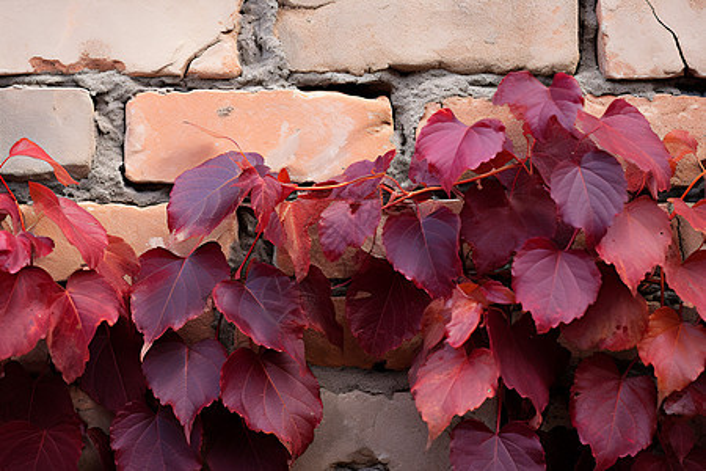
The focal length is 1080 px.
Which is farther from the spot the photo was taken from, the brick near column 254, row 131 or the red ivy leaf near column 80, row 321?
The brick
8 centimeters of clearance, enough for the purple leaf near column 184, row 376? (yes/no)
Yes
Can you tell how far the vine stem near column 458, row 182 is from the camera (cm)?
About 86 centimeters
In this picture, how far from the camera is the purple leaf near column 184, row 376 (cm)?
About 81 centimeters
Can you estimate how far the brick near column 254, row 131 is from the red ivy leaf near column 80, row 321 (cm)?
About 23 centimeters
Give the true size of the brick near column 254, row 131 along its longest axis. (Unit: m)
About 0.23 meters
